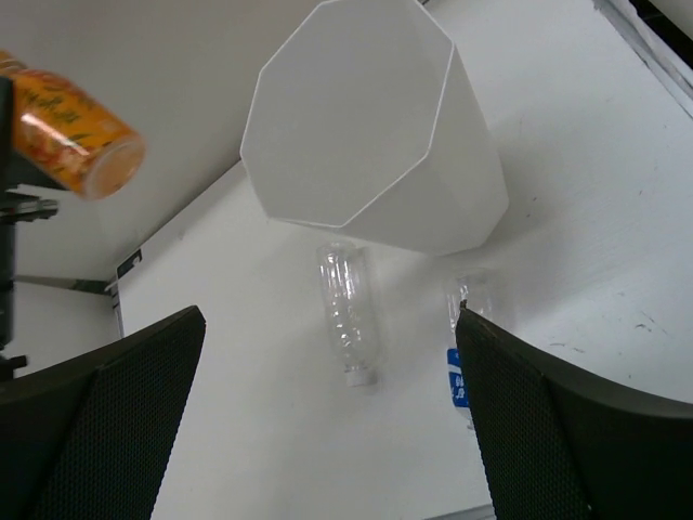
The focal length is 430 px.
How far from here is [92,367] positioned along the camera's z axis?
9.0 cm

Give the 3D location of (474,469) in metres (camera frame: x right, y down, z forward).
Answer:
(0.159, 0.252, 0.523)

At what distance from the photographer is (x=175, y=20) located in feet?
1.902

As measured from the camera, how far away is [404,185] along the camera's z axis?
31.8 cm

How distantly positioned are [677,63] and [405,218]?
0.378 meters

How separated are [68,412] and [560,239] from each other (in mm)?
532

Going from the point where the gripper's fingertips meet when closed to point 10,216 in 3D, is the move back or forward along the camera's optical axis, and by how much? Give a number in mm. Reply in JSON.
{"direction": "forward", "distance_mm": 144}

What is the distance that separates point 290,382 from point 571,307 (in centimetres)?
44.1

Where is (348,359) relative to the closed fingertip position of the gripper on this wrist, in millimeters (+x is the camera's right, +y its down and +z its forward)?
(8, 124, 497)

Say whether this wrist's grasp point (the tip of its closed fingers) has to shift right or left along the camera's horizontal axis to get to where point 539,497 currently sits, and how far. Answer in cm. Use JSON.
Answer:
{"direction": "right", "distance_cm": 4.5}

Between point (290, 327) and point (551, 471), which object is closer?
point (551, 471)

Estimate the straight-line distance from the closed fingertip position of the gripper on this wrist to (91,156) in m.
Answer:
0.207

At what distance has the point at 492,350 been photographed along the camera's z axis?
0.363 ft

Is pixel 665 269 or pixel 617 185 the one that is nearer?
pixel 665 269

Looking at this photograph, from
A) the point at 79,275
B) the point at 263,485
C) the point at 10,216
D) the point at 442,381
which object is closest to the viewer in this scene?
the point at 10,216

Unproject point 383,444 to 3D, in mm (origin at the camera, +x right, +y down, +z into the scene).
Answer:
(52, 252, 597)

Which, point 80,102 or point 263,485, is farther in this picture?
point 263,485

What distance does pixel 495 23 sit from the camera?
0.597 meters

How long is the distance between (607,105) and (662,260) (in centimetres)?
19.4

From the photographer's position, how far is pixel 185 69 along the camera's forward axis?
65.2 cm

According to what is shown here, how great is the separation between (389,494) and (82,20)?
0.747 metres

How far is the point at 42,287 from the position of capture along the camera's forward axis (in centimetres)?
99.8

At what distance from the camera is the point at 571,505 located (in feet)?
0.241

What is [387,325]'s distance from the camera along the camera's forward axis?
24.50 inches

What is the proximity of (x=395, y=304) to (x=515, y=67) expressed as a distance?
36.5 cm

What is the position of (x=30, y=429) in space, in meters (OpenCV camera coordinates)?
(-0.053, 0.027, 0.070)

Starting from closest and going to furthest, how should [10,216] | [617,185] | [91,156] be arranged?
[91,156]
[10,216]
[617,185]
